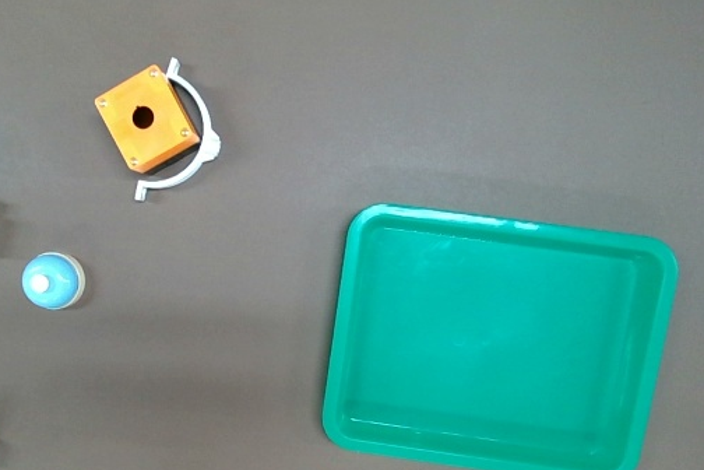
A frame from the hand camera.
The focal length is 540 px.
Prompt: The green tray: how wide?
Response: 0.334 meters

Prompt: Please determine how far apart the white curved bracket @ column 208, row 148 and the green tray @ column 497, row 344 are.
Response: 0.374 meters

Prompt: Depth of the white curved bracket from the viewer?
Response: 0.569 meters

